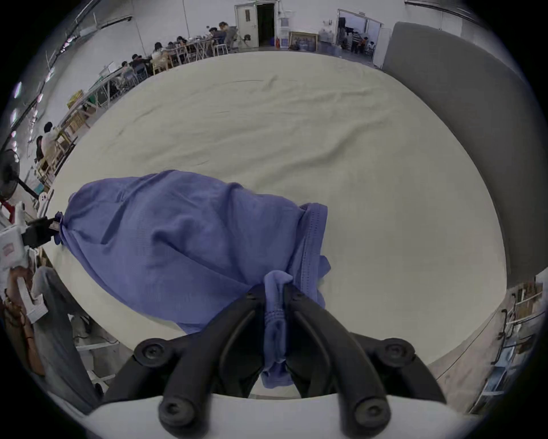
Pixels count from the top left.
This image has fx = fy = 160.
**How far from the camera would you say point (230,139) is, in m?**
About 0.222 m

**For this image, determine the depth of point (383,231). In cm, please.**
About 16.0 cm

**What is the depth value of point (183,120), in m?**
About 0.261 m

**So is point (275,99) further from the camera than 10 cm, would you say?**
Yep

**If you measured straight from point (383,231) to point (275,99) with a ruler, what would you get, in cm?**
About 31.9 cm

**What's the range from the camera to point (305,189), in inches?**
About 7.1 in

